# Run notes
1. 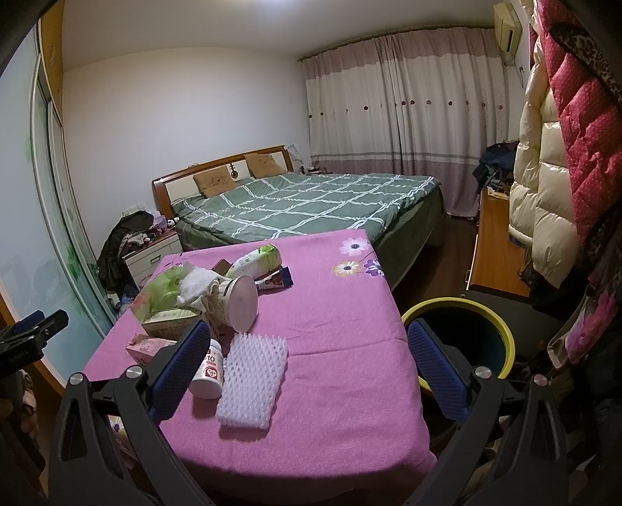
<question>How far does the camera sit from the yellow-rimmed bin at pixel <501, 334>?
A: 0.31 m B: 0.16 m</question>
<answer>A</answer>
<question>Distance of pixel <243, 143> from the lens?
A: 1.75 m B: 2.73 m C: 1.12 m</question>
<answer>B</answer>
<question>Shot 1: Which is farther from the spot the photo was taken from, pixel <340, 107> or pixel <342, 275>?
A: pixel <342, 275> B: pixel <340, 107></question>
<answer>B</answer>
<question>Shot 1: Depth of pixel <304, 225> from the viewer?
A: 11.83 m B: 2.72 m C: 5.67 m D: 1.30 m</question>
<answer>D</answer>
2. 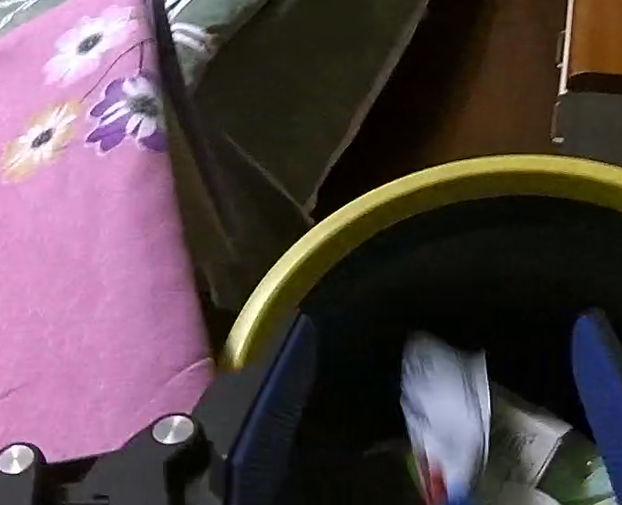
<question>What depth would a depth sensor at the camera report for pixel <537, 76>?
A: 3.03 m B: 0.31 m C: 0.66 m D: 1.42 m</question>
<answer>D</answer>
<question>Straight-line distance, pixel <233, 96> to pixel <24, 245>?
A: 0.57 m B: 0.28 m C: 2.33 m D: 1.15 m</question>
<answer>A</answer>
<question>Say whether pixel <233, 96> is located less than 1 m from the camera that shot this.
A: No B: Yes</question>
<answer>B</answer>
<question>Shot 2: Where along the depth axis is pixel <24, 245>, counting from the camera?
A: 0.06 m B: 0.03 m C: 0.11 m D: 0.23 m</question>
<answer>D</answer>
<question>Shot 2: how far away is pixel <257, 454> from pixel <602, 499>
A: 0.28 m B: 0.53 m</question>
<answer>A</answer>
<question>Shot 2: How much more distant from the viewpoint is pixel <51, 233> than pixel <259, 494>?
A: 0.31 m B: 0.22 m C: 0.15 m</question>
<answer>C</answer>
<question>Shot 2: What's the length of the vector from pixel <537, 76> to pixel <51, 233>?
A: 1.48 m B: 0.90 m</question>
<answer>A</answer>
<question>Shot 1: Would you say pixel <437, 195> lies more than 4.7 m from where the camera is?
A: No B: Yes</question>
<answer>A</answer>
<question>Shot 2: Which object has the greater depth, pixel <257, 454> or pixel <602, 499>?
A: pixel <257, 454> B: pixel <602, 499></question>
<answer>B</answer>
